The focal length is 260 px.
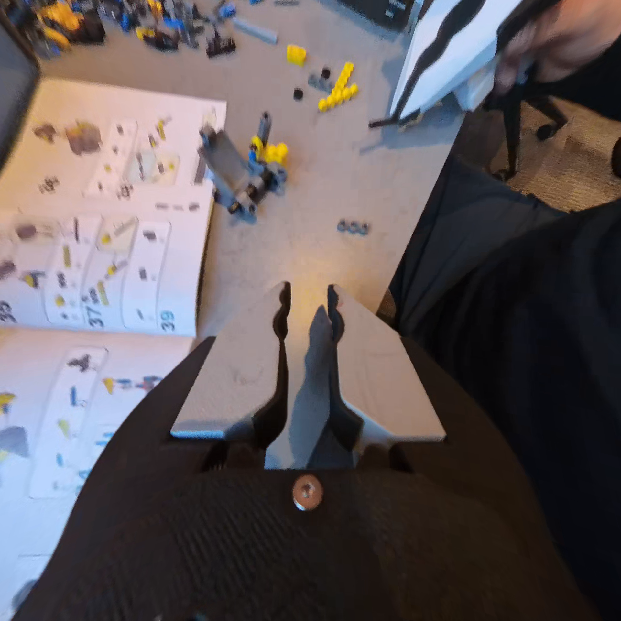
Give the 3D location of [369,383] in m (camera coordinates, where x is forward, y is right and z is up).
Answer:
(0.077, 0.017, -0.022)

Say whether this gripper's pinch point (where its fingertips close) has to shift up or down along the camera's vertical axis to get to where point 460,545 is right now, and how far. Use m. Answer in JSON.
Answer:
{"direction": "down", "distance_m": 0.054}

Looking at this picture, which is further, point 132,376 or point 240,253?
point 240,253

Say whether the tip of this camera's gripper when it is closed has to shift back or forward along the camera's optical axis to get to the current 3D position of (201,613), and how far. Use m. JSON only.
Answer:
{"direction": "back", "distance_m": 0.115}

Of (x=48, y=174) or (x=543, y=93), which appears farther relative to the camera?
(x=543, y=93)

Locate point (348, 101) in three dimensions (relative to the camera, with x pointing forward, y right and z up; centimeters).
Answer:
(21.7, 3.2, 17.4)

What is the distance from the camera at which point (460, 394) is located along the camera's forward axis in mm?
74

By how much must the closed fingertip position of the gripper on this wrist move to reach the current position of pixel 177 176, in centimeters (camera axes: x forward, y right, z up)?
(2.5, -9.0, 7.6)

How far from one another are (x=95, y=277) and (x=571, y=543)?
12.86 inches

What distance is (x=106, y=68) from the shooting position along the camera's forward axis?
0.642ft

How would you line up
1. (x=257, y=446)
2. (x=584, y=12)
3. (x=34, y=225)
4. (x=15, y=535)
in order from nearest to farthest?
1. (x=257, y=446)
2. (x=15, y=535)
3. (x=34, y=225)
4. (x=584, y=12)

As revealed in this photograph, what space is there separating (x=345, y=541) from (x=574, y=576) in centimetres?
23.8

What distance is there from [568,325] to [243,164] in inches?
9.81

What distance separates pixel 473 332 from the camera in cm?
24.0

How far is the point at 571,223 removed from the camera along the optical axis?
22.8 cm

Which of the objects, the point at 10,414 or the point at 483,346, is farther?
the point at 483,346

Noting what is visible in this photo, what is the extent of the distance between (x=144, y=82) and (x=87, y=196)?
0.108 meters

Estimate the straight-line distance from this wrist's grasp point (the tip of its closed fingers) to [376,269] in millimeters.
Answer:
59

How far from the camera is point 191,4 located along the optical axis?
20.6cm

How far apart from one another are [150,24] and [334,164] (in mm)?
179

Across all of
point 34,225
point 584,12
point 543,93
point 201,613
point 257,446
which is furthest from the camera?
point 543,93

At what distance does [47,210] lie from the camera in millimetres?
155

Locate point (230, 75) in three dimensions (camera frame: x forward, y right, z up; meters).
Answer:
(0.208, -0.064, 0.188)

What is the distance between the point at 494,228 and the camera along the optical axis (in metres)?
0.311

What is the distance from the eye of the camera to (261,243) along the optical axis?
179 millimetres

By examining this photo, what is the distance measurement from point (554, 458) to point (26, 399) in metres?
0.301

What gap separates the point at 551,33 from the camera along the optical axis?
0.603 ft
